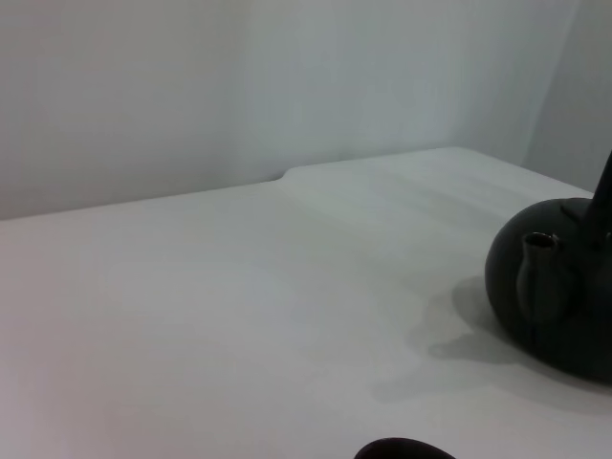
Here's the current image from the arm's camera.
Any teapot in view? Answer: yes
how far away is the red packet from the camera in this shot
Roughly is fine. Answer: I can't answer that: there isn't a red packet in the photo.
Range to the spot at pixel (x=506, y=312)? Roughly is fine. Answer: 14 inches
